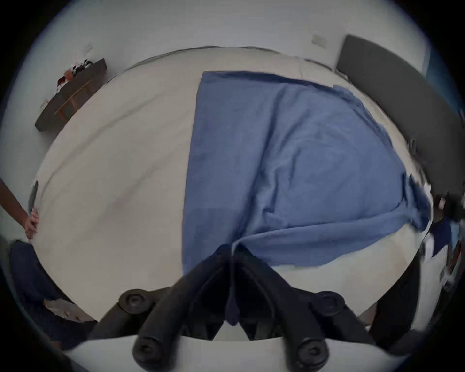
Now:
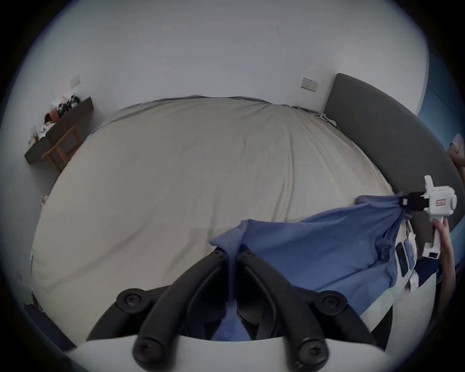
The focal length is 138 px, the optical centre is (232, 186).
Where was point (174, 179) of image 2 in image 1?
[191, 76]
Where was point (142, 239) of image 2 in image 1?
[153, 106]
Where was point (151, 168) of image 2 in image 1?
[168, 76]
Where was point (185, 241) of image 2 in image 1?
[197, 99]
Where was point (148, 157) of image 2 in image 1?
[166, 73]
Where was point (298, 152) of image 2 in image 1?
[307, 76]
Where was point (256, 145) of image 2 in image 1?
[267, 66]
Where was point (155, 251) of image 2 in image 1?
[165, 109]
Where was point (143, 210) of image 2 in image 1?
[159, 93]
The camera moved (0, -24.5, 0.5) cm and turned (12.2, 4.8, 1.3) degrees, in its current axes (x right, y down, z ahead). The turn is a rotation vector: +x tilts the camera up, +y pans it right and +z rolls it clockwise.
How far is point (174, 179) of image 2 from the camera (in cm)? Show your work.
Match in image 1: (191, 76)
Lens distortion: too large to triangulate
Estimated depth ≈ 37.9 cm
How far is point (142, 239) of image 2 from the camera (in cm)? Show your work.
Match in image 1: (153, 106)
Lens distortion: too large to triangulate
Estimated depth ≈ 25.6 cm
